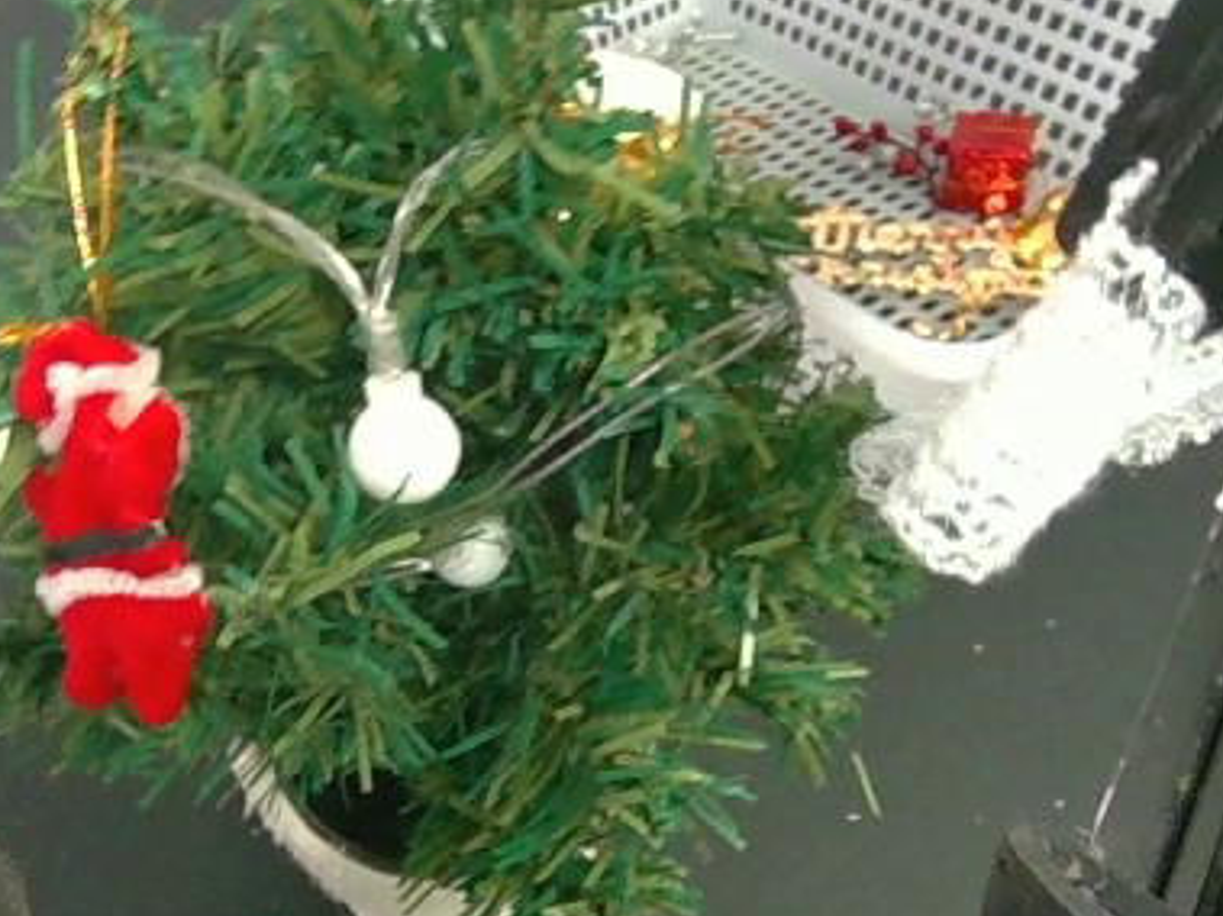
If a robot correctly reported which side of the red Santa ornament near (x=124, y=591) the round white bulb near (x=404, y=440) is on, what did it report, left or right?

right

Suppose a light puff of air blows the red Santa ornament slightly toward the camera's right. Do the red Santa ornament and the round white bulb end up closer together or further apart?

closer together

